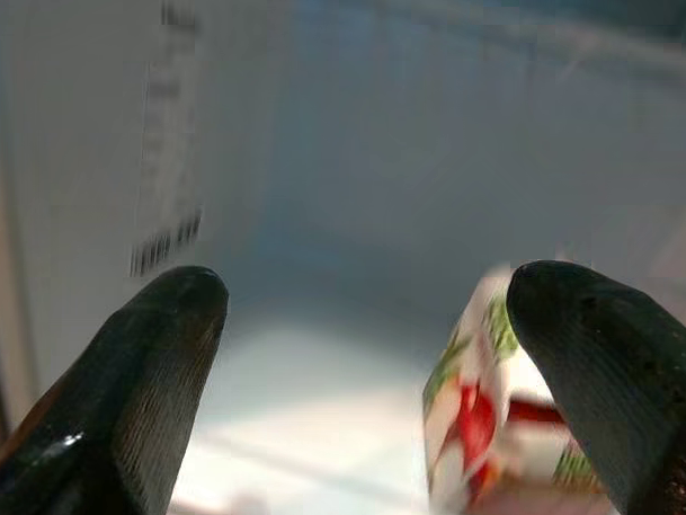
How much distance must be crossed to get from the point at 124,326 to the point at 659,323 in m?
0.081

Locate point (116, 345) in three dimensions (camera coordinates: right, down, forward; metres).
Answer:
(-0.033, 0.013, 0.065)

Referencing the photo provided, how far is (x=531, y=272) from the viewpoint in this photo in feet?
0.304

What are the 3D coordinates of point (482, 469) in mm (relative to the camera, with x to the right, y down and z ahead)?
(54, 82, 176)

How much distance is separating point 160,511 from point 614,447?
2.85 inches

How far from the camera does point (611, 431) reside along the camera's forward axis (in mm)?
70

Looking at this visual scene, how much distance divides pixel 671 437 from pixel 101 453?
2.87 inches

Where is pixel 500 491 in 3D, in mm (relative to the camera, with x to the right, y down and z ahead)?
(61, 91, 177)

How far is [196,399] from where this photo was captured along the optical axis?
0.086m

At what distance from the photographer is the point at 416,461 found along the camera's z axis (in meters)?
0.211

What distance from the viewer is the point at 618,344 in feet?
0.224

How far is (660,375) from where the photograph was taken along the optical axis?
0.202ft

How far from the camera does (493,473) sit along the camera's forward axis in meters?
0.174

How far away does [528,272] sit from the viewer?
0.093 m

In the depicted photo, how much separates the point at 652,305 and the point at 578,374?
0.016 metres

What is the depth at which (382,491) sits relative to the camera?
0.635 feet

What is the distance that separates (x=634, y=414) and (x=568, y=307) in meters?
0.020
